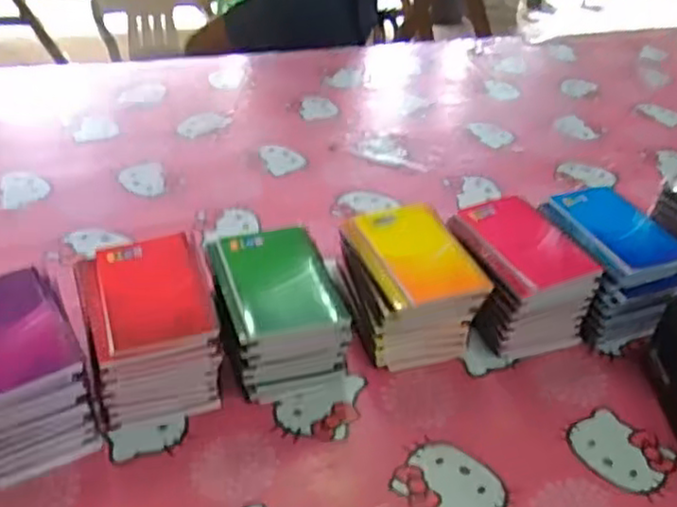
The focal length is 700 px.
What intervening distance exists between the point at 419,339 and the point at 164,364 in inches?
8.73

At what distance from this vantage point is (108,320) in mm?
545

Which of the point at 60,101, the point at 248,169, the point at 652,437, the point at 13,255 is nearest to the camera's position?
the point at 652,437

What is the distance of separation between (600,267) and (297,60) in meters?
0.72

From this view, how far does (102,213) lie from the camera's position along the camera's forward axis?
2.637 feet

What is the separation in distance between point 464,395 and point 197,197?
40.9 cm

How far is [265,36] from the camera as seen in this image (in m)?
1.82

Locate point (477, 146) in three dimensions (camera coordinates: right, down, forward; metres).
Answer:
(0.195, -0.151, 0.983)

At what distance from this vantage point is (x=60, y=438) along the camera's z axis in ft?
1.73

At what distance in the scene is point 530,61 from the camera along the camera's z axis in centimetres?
125.2

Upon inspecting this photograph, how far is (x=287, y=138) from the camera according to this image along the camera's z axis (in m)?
0.96

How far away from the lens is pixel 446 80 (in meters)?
1.17

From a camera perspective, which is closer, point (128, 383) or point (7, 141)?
point (128, 383)

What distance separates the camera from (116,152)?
35.50 inches

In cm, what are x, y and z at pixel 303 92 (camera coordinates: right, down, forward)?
(-5.6, -25.3, 109.5)

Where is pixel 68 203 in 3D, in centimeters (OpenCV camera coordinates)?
(-31.3, -5.8, 80.8)

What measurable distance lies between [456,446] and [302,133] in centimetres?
53.9

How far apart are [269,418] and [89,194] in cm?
39.6

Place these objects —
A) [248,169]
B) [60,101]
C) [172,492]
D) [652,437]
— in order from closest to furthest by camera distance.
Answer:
[172,492] < [652,437] < [248,169] < [60,101]

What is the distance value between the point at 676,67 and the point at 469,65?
410 millimetres

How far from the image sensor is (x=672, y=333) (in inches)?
24.21

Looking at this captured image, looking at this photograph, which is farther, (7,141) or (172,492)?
(7,141)
